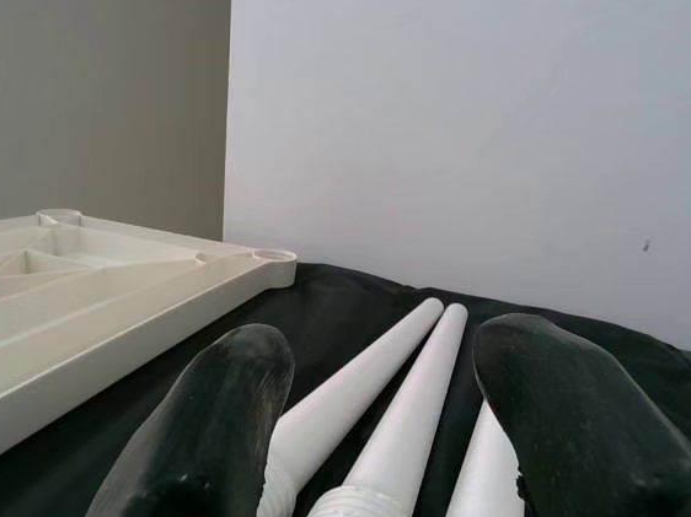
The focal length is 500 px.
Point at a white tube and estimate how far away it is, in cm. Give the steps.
Position in the image: (314, 426)
Edge pixels: (299, 403), (344, 435)
Apparent size = √((344 - 299)² + (435 - 403)²) = 55 px
True size ≈ 3.3 cm
Depth = focal length · true size / apparent size = 500 · 3.3 / 55 = 30.0 cm
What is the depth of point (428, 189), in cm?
63.0
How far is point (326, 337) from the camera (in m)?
0.468
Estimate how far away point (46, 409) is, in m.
0.300
